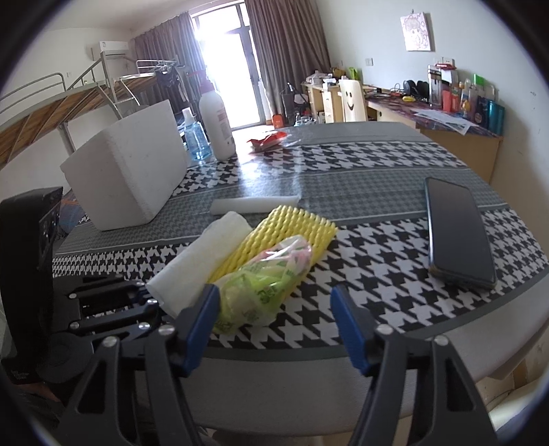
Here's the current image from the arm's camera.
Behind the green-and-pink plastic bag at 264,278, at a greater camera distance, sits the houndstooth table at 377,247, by 2.1 inches.
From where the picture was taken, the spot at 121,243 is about 10.2 inches away.
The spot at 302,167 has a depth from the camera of 12.2 inches.
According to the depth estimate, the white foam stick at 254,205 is 9.5 inches from the camera.
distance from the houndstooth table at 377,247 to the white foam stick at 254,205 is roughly 5.6 inches
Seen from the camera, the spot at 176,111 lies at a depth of 122.9 inches.
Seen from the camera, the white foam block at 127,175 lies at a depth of 8.9 inches.
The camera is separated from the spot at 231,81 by 117.6 inches.
